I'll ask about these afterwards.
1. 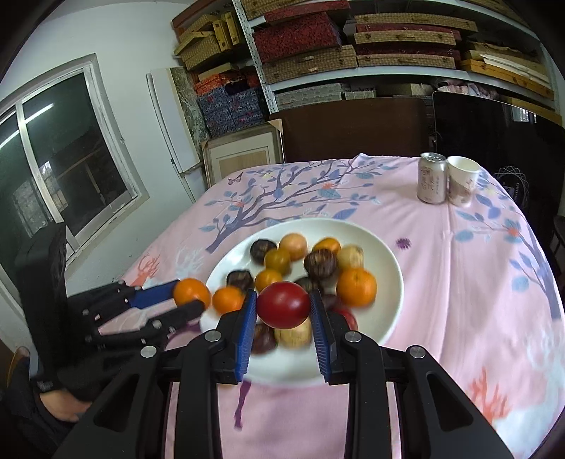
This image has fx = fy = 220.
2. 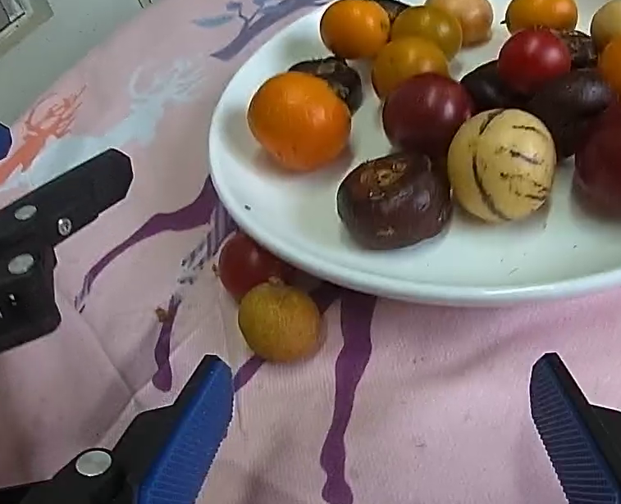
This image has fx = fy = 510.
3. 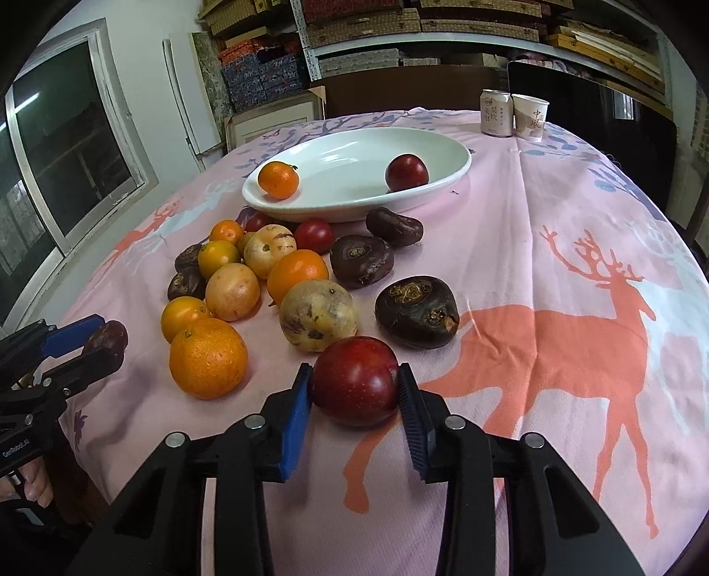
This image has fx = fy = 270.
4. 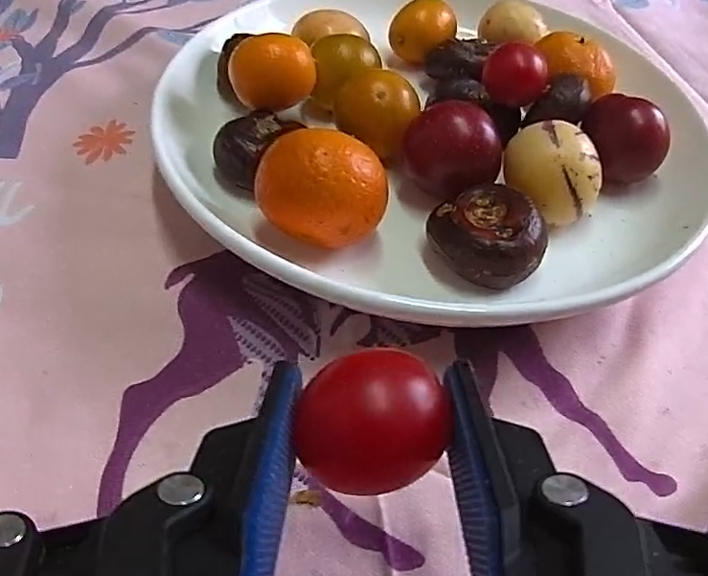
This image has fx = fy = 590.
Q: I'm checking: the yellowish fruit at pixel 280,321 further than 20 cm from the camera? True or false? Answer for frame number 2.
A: false
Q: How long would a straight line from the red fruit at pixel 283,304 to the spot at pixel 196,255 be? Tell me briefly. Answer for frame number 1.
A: Somewhere around 34.8 cm.
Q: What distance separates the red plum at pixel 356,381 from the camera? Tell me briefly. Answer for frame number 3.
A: 9.9 cm or so.
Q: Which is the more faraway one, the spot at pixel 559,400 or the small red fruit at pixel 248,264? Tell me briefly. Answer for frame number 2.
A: The small red fruit at pixel 248,264, by depth.
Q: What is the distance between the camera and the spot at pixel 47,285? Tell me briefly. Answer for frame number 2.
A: It's roughly 11.3 cm from the lens.
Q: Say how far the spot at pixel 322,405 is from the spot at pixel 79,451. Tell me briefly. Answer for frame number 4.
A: Close to 10.6 cm.
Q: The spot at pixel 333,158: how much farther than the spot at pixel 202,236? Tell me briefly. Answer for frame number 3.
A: Something like 5.8 cm.
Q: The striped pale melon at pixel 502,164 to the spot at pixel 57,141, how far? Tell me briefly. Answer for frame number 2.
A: roughly 34.5 cm
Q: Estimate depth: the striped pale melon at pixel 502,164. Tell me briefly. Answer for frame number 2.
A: I'd say 15.6 cm.
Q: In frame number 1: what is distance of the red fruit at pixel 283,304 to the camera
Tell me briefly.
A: Roughly 11.3 cm.
